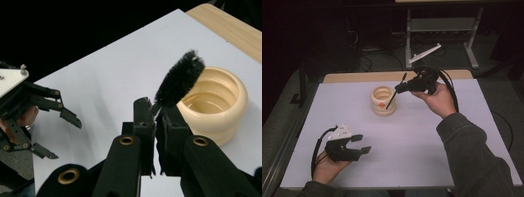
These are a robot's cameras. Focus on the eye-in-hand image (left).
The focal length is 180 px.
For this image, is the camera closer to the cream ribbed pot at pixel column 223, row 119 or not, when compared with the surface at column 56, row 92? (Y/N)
Y
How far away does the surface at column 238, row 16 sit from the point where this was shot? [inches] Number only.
52.2
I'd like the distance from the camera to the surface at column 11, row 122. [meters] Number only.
0.259
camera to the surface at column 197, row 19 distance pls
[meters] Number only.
0.529
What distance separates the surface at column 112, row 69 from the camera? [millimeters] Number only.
464
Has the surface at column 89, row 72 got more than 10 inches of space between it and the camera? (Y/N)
Y
